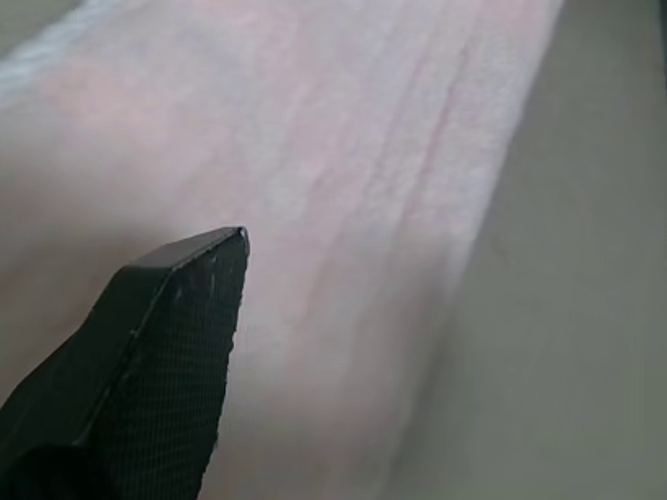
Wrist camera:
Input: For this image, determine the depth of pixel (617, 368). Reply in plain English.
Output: Along the camera's viewing axis, pixel (617, 368) is 0.177 metres out.
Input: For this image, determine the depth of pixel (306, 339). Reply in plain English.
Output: Along the camera's viewing axis, pixel (306, 339) is 0.143 metres out.
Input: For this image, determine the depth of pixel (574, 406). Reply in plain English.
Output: Along the camera's viewing axis, pixel (574, 406) is 0.165 metres out.
